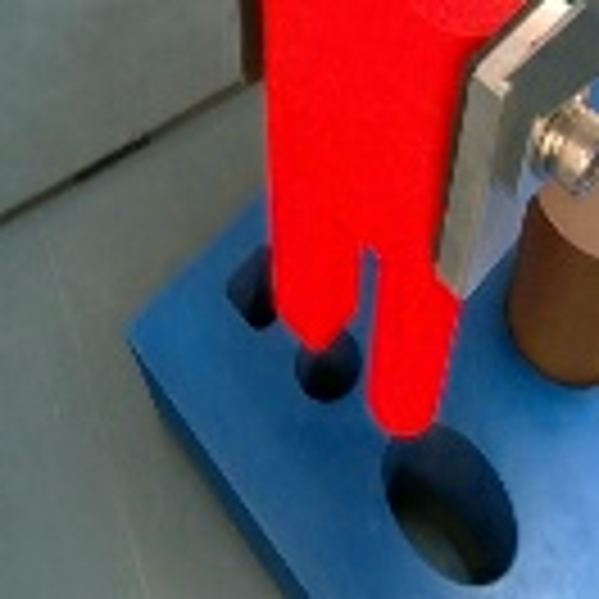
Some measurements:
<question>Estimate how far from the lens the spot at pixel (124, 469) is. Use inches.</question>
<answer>11.0 in.</answer>
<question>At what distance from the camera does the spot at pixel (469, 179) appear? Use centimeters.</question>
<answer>11.5 cm.</answer>
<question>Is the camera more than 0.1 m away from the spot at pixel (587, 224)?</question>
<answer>Yes.</answer>
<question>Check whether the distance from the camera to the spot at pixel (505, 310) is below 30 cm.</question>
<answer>Yes.</answer>
